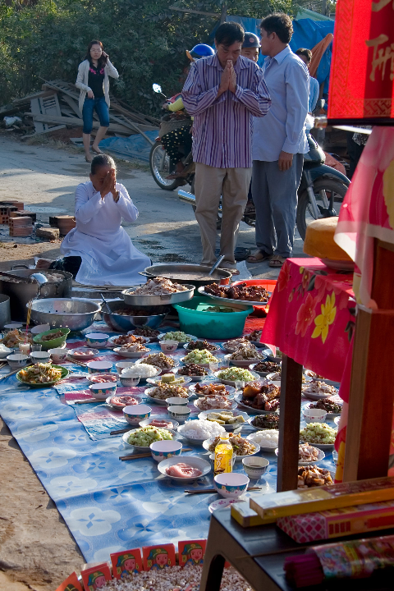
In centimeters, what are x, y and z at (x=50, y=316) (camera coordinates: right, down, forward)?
(-100, 14, 441)

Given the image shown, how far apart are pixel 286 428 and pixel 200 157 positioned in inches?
161

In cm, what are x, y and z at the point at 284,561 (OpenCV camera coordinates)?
(18, 54, 131)

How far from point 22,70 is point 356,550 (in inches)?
727

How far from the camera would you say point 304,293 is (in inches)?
85.7

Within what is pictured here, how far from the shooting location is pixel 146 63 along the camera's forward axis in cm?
1692

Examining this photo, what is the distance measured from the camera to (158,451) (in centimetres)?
284

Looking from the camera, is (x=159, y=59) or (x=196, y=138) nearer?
(x=196, y=138)

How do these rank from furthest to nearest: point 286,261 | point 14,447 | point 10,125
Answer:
point 10,125
point 14,447
point 286,261

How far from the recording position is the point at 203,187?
610 centimetres

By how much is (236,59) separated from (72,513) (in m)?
4.52

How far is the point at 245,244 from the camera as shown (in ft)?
24.8

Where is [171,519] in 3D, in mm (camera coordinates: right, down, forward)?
(-98, 845, 2455)

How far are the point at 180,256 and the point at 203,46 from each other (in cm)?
288

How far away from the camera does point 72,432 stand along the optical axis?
318cm

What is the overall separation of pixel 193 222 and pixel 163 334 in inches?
170

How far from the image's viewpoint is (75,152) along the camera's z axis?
14586 mm

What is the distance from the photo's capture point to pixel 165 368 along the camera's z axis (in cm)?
396

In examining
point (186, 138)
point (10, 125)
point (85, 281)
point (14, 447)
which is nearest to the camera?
point (14, 447)

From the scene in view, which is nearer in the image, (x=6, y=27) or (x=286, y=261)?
(x=286, y=261)

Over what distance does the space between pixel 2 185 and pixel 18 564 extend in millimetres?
9078

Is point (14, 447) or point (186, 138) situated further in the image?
point (186, 138)

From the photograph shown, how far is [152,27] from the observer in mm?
16797
